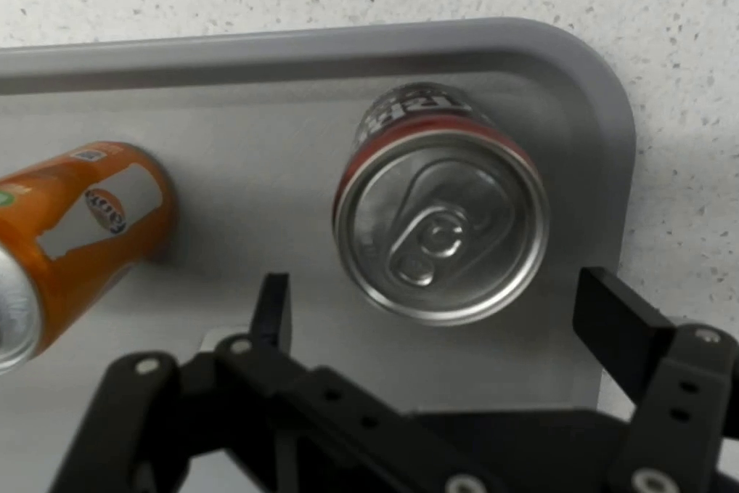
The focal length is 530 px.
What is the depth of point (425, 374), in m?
0.28
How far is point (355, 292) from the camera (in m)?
0.26
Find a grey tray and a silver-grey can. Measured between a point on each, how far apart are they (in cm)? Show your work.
Grey tray: pixel (243, 105), depth: about 23.3 cm
Silver-grey can: pixel (440, 207), depth: about 13.3 cm
Offset across the image: about 8.3 cm
Depth offset = 23.3 - 13.3 = 10.0 cm
Total distance = sqrt(offset across the image^2 + depth offset^2) = sqrt(8.3^2 + 10.0^2) = 13.0 cm
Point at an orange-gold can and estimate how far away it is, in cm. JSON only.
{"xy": [4, 256], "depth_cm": 15.3}
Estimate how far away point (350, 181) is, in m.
0.13
